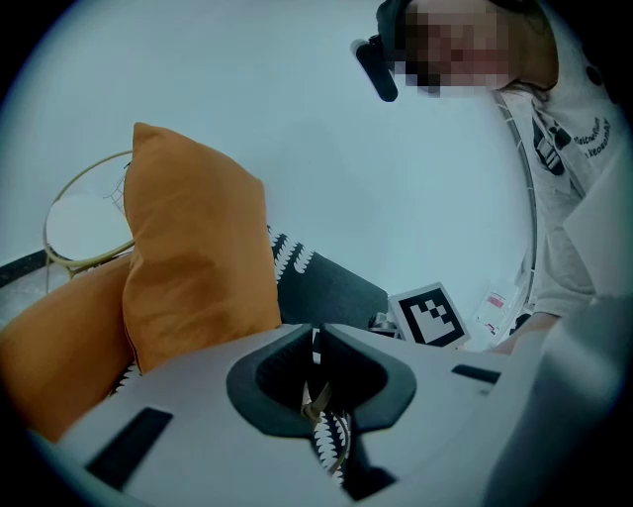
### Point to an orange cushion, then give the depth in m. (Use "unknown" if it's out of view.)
(x=198, y=258), 0.18 metres

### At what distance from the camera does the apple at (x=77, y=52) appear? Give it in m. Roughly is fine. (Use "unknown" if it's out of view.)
unknown

